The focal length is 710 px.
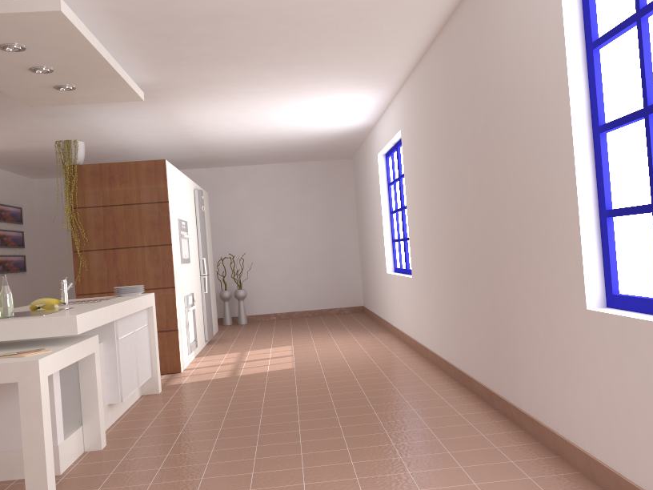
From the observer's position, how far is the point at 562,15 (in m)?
2.85

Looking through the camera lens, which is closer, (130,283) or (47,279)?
(130,283)

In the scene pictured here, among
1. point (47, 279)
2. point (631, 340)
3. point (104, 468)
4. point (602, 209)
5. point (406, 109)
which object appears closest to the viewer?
point (631, 340)

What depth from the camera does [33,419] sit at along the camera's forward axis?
318cm

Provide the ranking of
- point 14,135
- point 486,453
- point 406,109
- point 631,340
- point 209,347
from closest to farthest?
point 631,340 → point 486,453 → point 406,109 → point 14,135 → point 209,347

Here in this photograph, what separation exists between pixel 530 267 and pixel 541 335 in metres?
0.33

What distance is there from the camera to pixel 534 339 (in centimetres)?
350

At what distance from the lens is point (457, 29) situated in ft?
14.7

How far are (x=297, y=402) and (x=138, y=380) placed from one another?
1181 mm

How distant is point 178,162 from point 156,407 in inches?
234

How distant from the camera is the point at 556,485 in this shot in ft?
9.41

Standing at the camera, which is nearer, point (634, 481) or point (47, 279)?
point (634, 481)

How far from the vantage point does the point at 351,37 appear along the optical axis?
4.93 metres

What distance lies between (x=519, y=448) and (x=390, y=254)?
5.20m

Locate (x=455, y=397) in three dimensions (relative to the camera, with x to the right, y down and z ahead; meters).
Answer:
(0.85, 1.00, 4.65)

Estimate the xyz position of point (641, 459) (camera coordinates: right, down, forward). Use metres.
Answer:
(1.11, 0.76, 2.48)

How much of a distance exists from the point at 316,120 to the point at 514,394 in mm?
4780

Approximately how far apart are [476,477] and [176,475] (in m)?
1.44

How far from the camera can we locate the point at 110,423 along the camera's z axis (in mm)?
4669

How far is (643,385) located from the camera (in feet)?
7.93

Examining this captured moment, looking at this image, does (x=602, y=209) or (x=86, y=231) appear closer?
(x=602, y=209)

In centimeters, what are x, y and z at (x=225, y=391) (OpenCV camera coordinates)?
(-78, 114, 554)

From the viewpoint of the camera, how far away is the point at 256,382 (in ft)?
19.2
